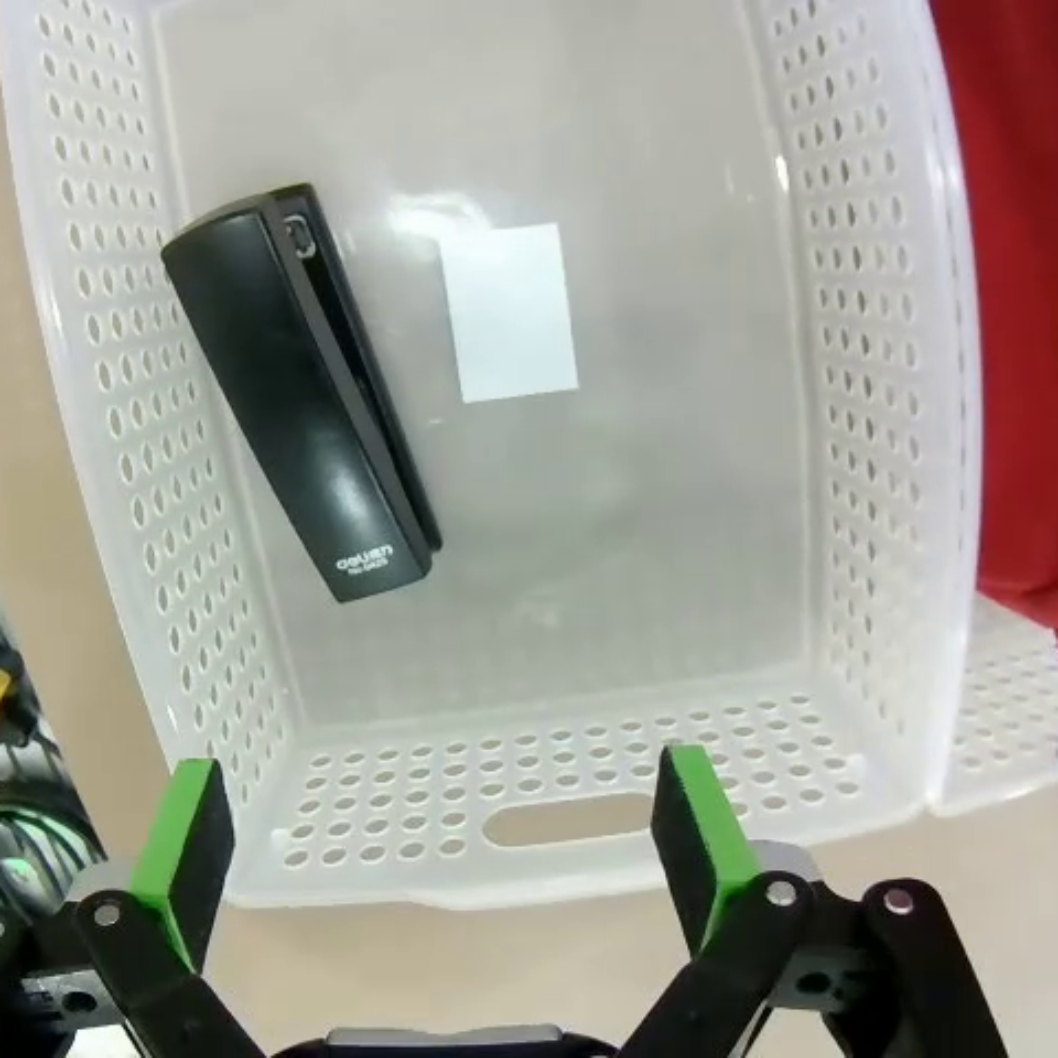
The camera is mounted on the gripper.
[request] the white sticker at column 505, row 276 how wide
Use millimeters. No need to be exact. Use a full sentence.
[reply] In reality, the white sticker at column 505, row 276 is 34 mm wide.
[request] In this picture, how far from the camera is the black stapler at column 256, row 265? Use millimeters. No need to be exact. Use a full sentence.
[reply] In camera coordinates, the black stapler at column 256, row 265 has a depth of 177 mm.
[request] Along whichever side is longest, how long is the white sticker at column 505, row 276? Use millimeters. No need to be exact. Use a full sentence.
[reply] Judging from the image, the white sticker at column 505, row 276 is about 50 mm long.
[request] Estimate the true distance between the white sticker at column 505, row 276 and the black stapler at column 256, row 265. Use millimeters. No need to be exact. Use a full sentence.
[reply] Going straight from the white sticker at column 505, row 276 to the black stapler at column 256, row 265 covers 83 mm.
